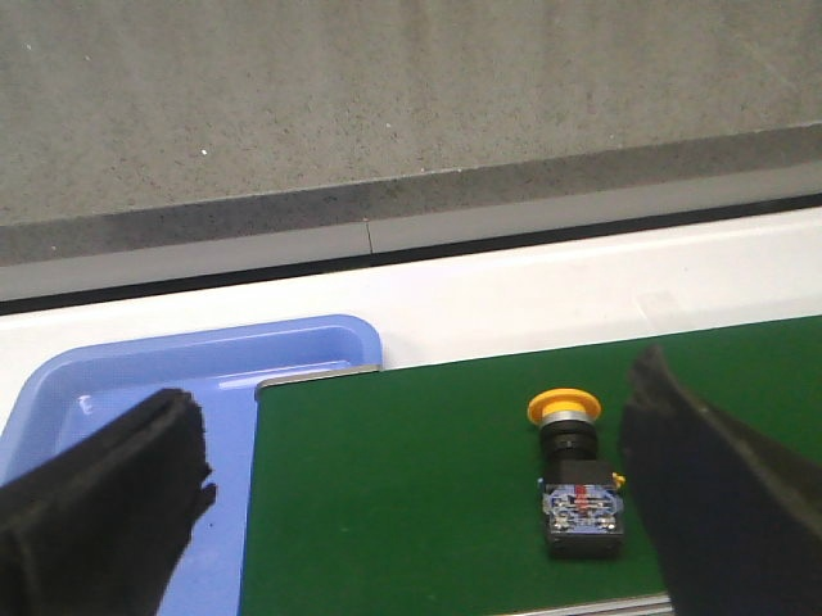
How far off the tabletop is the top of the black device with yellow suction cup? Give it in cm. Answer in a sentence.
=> The top of the black device with yellow suction cup is 9.4 cm above the tabletop.
